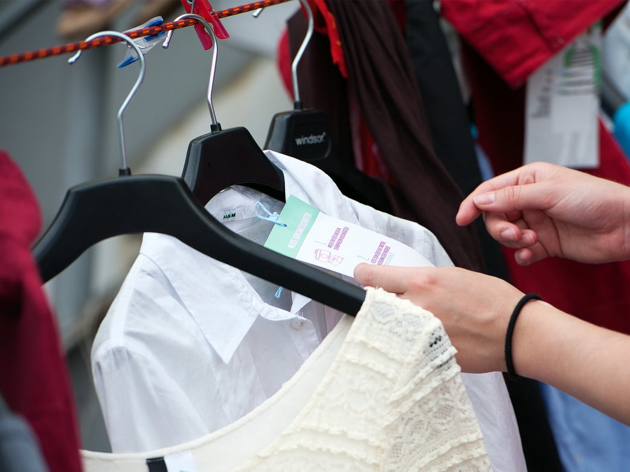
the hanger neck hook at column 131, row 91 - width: 4.9 cm
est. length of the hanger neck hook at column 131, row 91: 9.3 cm
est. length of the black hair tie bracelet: 5.6 cm
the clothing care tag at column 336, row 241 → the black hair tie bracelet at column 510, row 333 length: 13.8 cm
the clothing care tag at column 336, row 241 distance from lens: 64.1 cm
